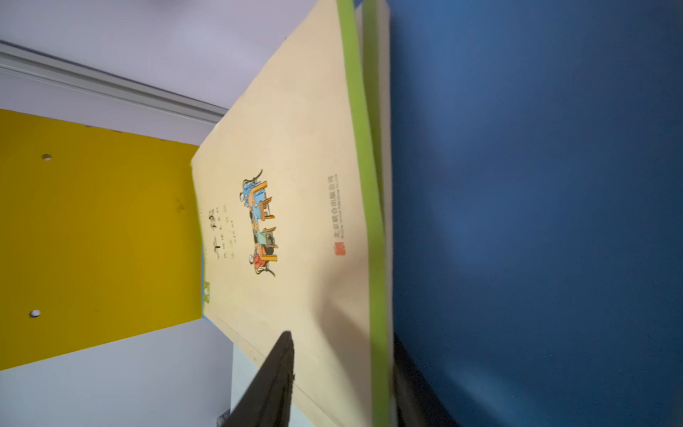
> With 3in more along my pointing direction, would I still be short of the large cream book at pixel [292, 161]? Return a boolean.
False
> What planar nudge makes the fingers point straight at the large cream book at pixel [292, 161] in inches? No need to be exact.
Left by 1in / up by 2in
